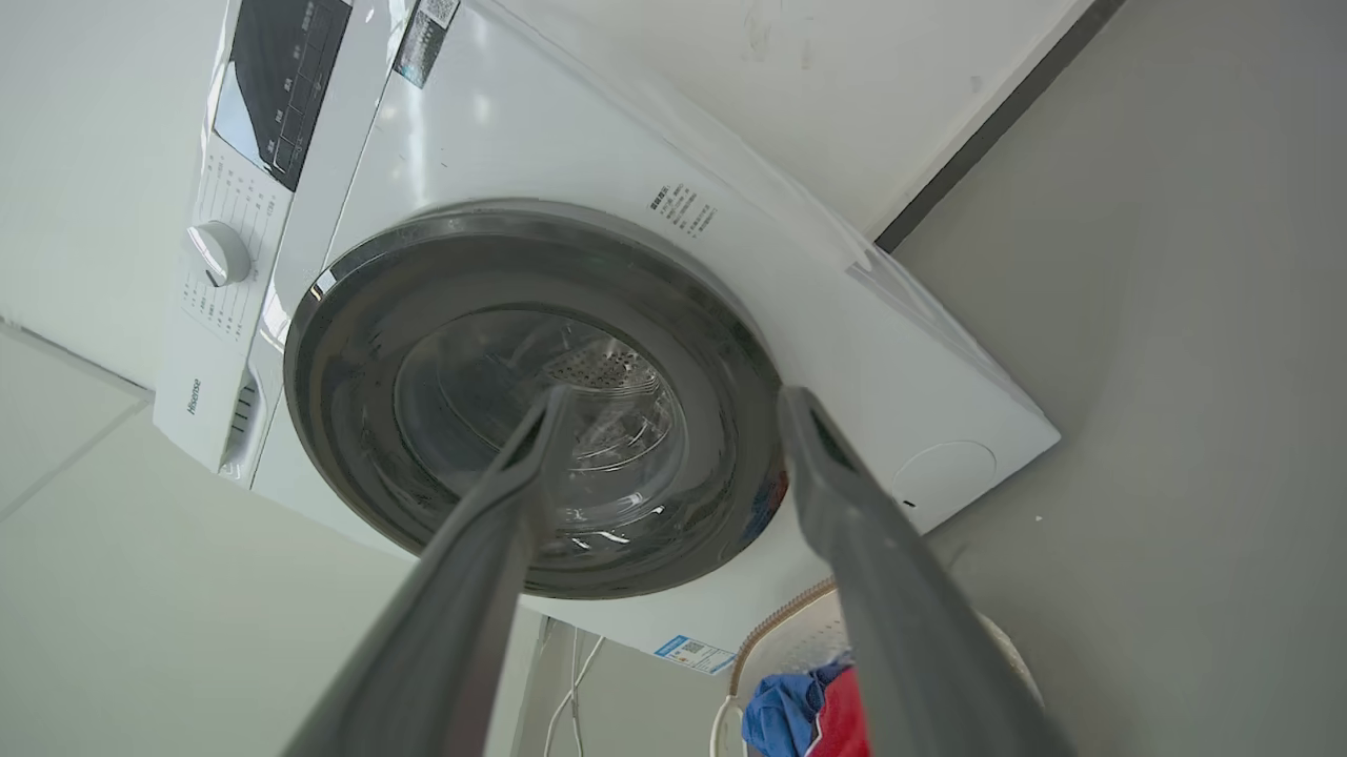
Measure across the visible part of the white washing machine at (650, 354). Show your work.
Actual size ≈ 82.9 cm
Edges: (200, 181), (991, 486)
Apparent size = √((991 − 200)² + (486 − 181)²) = 848 px
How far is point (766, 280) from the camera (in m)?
0.443
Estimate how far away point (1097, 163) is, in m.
0.713
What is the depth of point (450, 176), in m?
0.401
